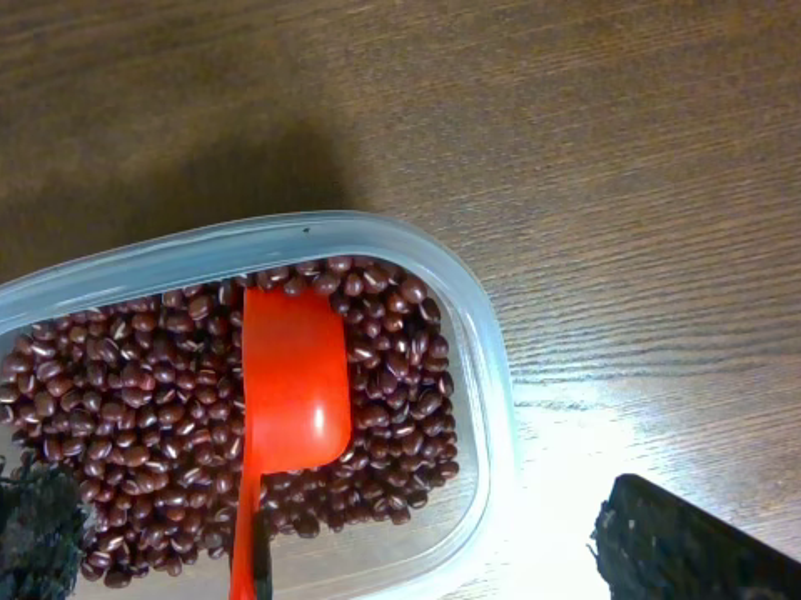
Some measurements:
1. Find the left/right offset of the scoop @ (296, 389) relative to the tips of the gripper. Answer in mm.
left by 14 millimeters
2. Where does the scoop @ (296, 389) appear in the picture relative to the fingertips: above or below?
above
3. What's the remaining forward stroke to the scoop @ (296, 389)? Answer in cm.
5.1 centimeters
